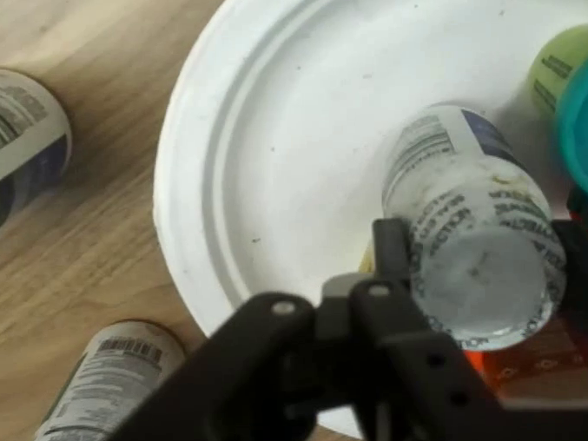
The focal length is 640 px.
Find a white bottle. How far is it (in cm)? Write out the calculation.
Location: (462, 192)
Endpoints: (411, 246), (546, 200)
Span in the image = sqrt((546 - 411)^2 + (246 - 200)^2) = 143 px
Actual span: about 3.7 cm
Distance = focal length * actual span / span in the image = 640 * 3.7 / 143 = 16.6 cm
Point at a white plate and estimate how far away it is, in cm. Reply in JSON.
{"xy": [393, 16], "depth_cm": 21.5}
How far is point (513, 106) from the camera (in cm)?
22.8
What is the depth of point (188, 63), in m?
0.20
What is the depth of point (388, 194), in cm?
19.3
